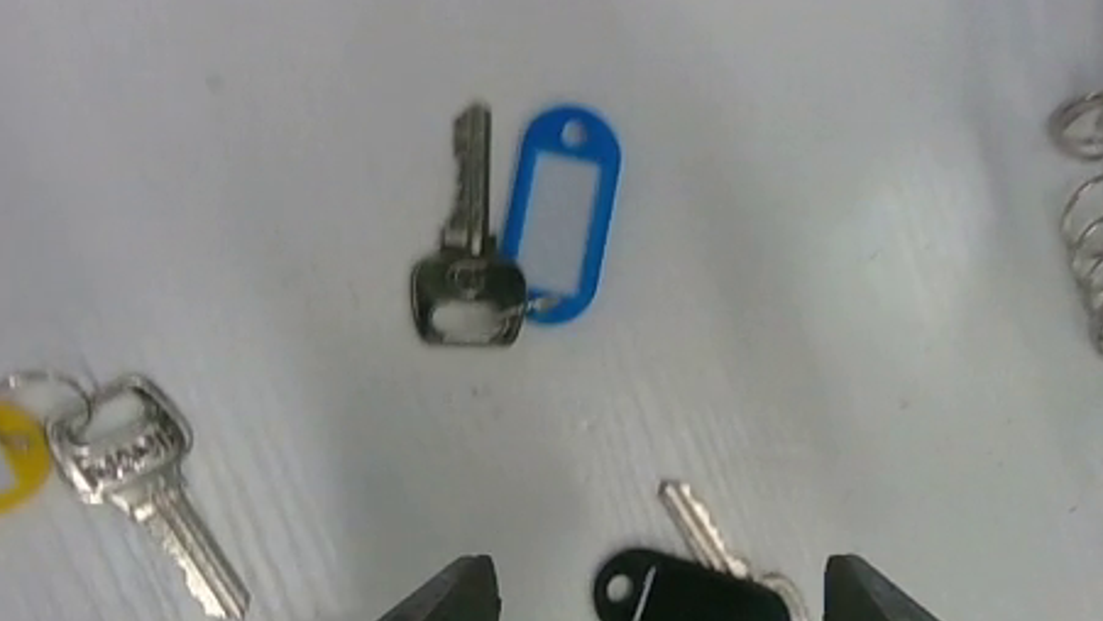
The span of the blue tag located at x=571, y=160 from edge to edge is 2 cm.
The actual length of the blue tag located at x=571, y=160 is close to 5 cm.
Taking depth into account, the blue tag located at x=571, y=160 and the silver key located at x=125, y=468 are 11 cm apart.
